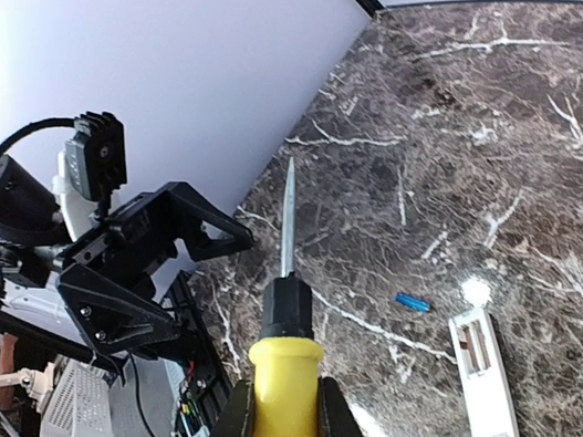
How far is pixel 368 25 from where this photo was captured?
702 mm

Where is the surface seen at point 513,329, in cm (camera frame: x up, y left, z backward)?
(-9.8, -19.5, -28.5)

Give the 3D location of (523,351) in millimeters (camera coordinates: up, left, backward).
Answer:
(-115, -198, -269)

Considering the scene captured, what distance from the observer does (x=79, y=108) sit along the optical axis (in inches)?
22.52

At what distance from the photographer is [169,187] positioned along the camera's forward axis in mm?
283

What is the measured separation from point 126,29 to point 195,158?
0.910 ft

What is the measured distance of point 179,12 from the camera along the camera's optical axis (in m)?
0.594

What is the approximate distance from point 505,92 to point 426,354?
12.53 inches

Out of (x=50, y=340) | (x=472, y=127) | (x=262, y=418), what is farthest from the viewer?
(x=50, y=340)

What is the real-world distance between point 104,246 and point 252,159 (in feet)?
1.757

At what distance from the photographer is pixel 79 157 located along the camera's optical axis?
0.661 ft

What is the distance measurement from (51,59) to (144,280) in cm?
50.5

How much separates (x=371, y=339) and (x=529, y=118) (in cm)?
30.1

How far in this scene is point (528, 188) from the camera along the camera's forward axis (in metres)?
0.329

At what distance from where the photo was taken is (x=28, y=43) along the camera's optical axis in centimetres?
48.8

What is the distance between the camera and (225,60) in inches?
26.14

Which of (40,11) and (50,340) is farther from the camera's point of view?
(50,340)

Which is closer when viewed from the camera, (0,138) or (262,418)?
(262,418)

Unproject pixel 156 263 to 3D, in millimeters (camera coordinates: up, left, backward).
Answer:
(-36, 106, -284)

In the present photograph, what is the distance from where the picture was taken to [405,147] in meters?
0.485

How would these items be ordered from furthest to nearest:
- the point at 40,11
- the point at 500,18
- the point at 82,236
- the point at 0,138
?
the point at 0,138
the point at 40,11
the point at 500,18
the point at 82,236

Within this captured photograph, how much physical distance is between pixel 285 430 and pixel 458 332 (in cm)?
28.2

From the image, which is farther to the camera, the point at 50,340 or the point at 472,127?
the point at 50,340
